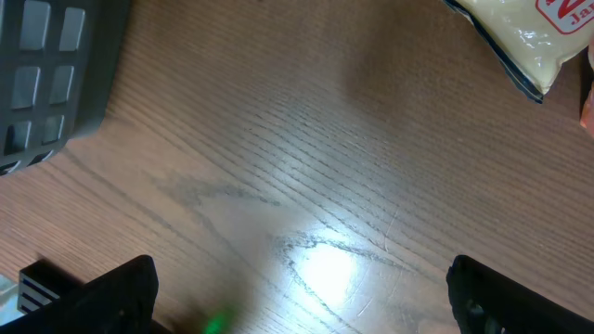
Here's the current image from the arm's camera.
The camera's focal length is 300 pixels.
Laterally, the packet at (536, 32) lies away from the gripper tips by 10.5 centimeters to the right.
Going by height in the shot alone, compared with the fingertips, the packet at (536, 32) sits higher.
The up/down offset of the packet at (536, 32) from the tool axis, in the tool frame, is 6.8 centimeters up.
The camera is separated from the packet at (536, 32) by 13.1 centimeters.
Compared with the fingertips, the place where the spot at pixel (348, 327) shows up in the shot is lower.
